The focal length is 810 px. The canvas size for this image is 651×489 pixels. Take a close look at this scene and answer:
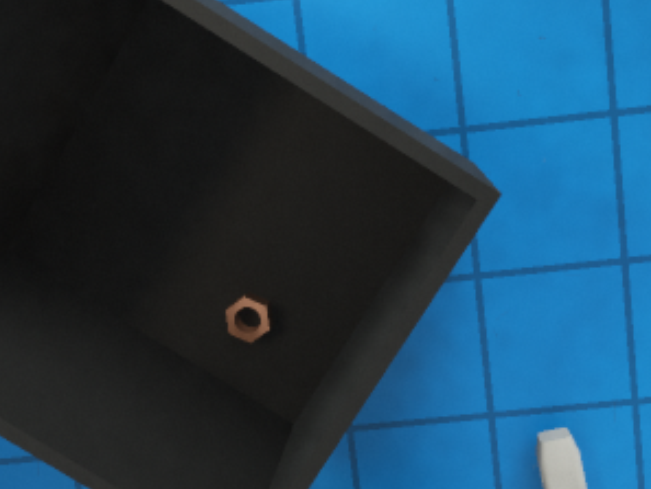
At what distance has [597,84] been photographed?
0.239 metres

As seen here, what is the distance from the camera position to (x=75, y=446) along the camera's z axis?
196mm

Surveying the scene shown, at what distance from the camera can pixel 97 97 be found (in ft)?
0.836

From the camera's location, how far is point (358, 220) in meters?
0.252

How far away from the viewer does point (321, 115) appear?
248 mm

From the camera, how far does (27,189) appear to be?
252 mm

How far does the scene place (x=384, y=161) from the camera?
24.8 centimetres
